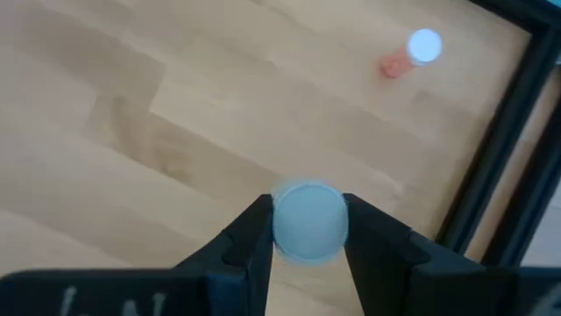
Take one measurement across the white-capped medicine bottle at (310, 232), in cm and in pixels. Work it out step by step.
Physical size ≈ 2.6 cm
Edge pixels: (310, 181), (310, 263)
Apparent size = 263 - 181 = 82 px
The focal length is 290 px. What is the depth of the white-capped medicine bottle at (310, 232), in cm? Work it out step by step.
Distance = focal length × physical size / apparent size = 290 × 2.6 / 82 = 9.2 cm
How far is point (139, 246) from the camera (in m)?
0.276
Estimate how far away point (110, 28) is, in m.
0.269
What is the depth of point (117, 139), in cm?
27.2
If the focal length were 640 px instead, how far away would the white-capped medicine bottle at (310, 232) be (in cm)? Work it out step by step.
Distance = focal length × physical size / apparent size = 640 × 2.6 / 82 = 20.3 cm
